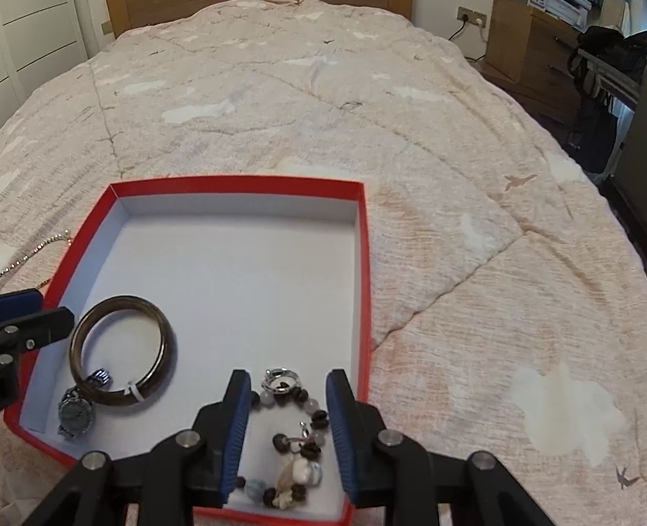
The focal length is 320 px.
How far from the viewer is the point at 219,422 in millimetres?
74

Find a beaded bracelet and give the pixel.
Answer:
(293, 443)

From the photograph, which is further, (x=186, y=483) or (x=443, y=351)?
(x=443, y=351)

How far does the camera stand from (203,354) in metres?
0.17

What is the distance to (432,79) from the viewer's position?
547mm

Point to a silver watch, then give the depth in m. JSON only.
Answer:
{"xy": [77, 415], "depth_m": 0.132}

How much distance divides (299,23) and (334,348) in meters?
1.07

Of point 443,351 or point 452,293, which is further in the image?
point 452,293

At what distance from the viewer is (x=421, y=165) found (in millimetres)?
305

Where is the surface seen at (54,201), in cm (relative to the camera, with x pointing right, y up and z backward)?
(-31.1, 8.4, -26.8)

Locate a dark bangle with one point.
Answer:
[162,324]

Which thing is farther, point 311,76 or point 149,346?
point 311,76

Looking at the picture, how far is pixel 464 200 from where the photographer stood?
0.885ft

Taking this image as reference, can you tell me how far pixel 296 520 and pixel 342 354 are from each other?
0.10 meters

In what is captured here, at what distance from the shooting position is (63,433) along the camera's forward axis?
125mm

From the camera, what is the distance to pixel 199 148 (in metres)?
0.33

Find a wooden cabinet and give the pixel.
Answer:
(530, 46)

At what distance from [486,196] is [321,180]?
0.17 meters

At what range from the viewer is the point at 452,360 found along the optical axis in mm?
171

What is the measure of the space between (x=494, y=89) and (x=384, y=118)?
0.33 meters

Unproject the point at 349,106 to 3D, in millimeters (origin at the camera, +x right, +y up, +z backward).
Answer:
(41, 224, -414)
